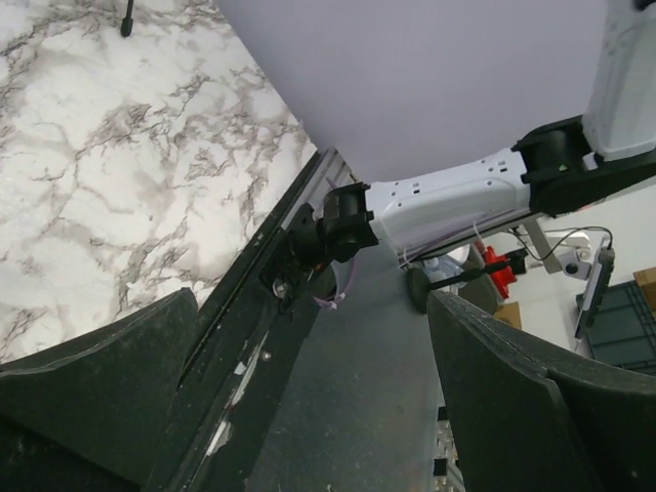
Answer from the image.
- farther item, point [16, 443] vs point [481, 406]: Point [481, 406]
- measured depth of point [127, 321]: 10.9 centimetres
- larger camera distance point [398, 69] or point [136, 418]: Point [398, 69]
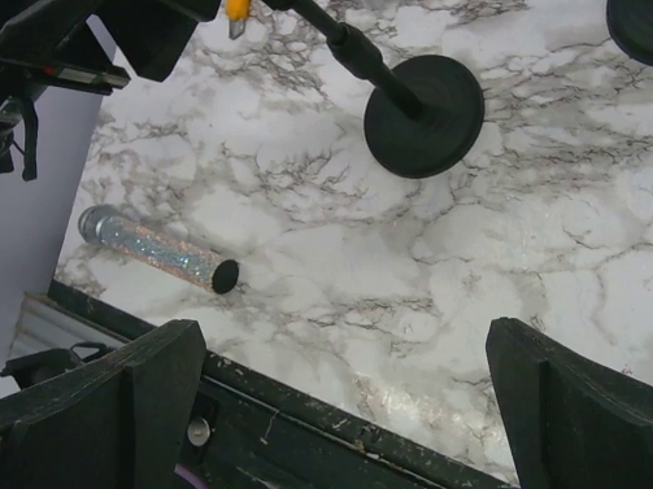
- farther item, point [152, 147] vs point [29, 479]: Point [152, 147]
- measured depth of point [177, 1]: 25.9 centimetres
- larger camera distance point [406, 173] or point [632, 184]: Point [406, 173]
